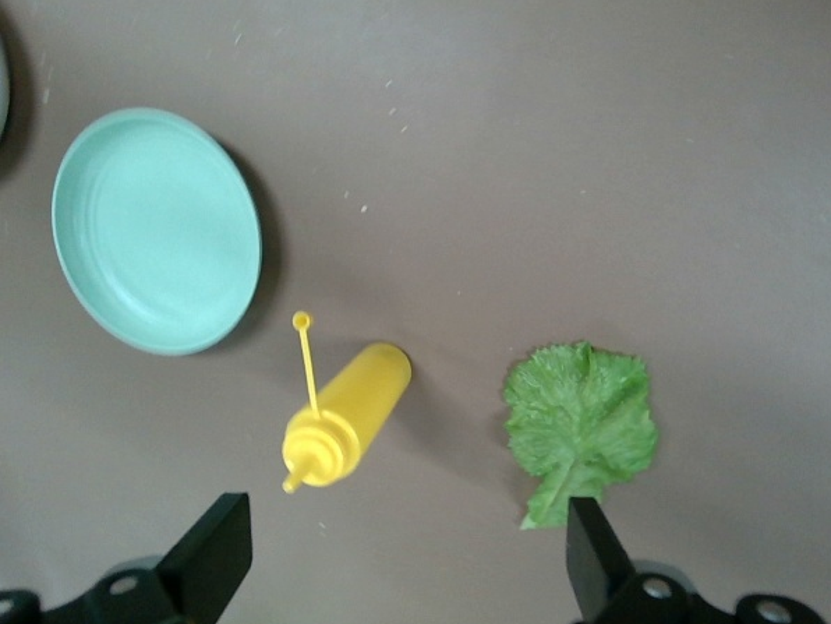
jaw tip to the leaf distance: 10.9 inches
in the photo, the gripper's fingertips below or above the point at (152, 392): below
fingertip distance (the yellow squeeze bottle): 6.2 inches
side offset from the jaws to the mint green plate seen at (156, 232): 9.5 inches to the left
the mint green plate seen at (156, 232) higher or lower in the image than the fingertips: higher
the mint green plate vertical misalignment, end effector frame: 3.7 inches up
